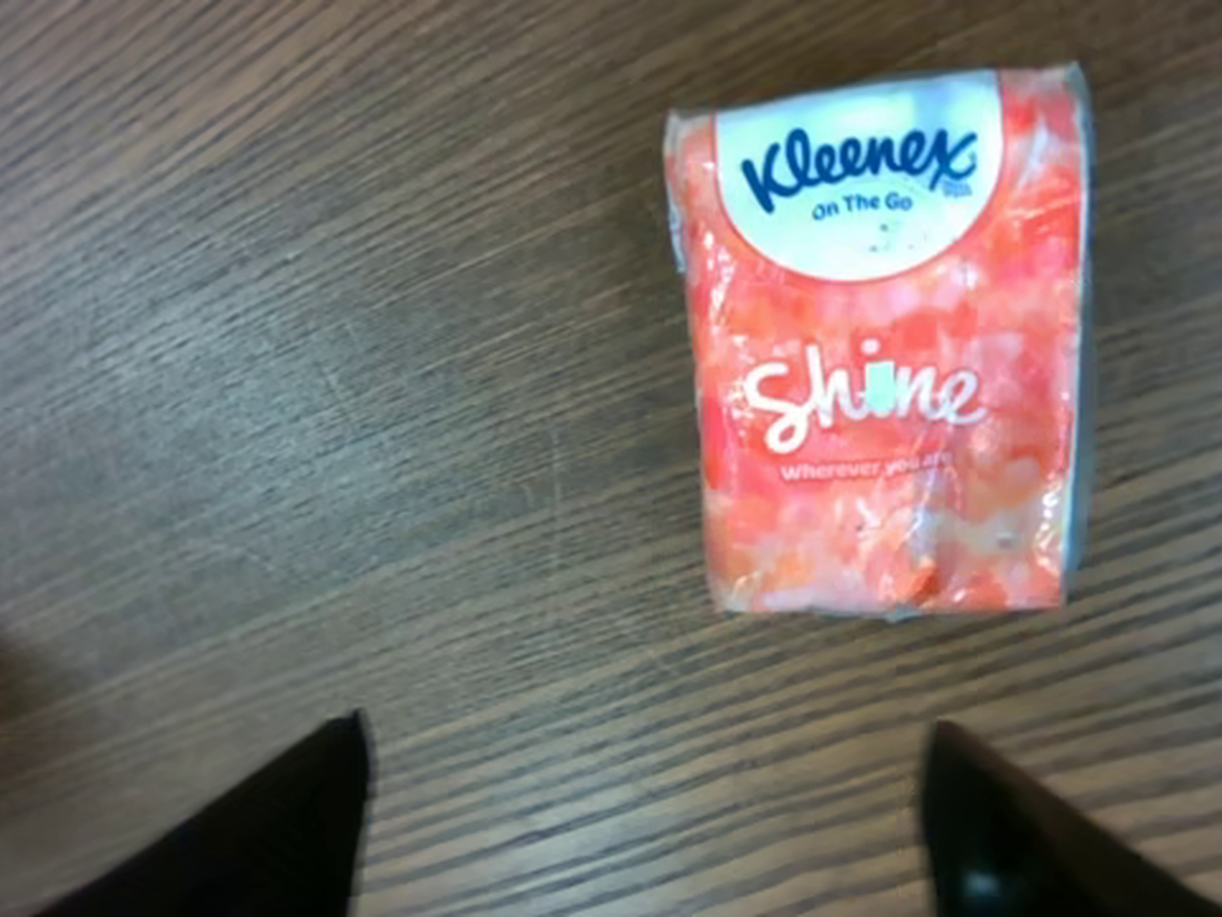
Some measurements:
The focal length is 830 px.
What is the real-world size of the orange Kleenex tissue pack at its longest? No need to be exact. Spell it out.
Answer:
seventy-five millimetres
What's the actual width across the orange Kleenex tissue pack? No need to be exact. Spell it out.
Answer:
fifty-two millimetres
